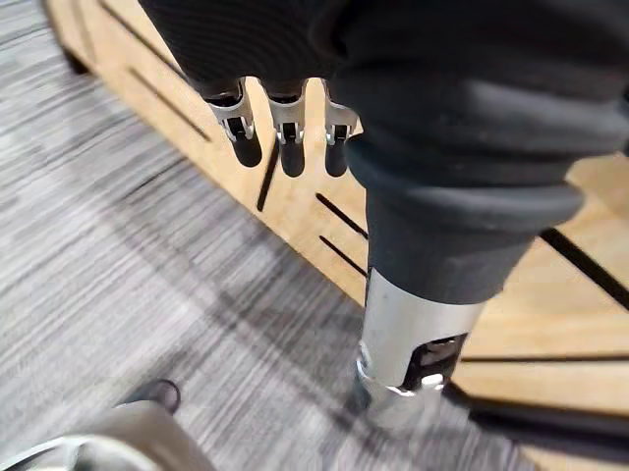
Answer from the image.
How far from the camera would you say the spot at (x=423, y=288) is in metres? 0.082 m
Tell me how far into the scene the spot at (x=600, y=202) sits, measured from the camera. Measure in metres. 0.177 m
Report the depth value at the spot at (x=371, y=162). Measure in metres. 0.066 m
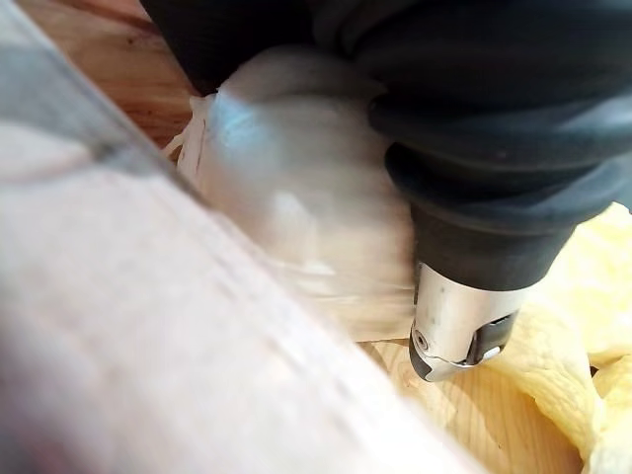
How far from the camera would you say the spot at (x=379, y=422) is in metres? 0.072 m
Tell me how far into the scene the spot at (x=256, y=348) sits, measured from the camera. Measure in metres. 0.067 m
Report the depth value at the spot at (x=142, y=261). Measure in metres. 0.068 m
